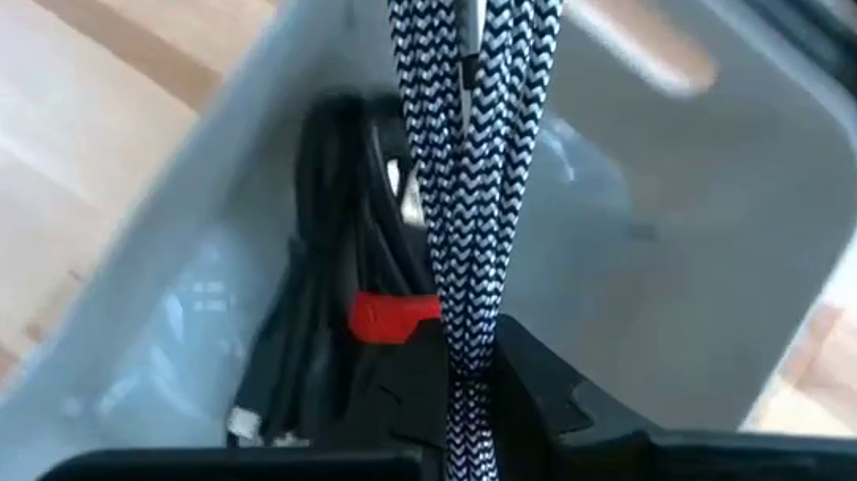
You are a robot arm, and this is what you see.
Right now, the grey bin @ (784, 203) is 6.7 inches from the gripper tips.
